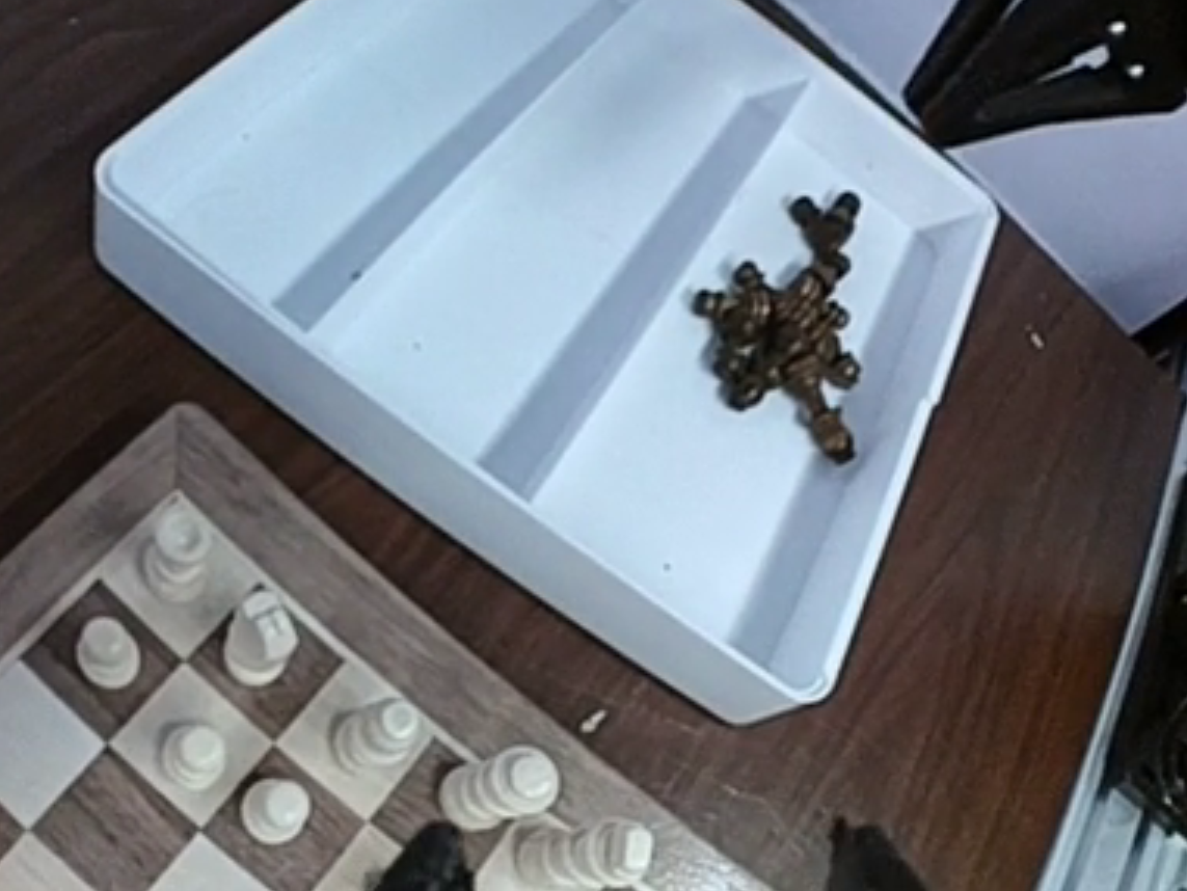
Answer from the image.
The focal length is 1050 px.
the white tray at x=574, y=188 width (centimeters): 26.6
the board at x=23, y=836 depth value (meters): 0.197
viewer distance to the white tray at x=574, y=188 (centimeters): 40.3
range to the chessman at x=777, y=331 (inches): 15.7
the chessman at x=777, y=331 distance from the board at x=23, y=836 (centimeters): 30.6
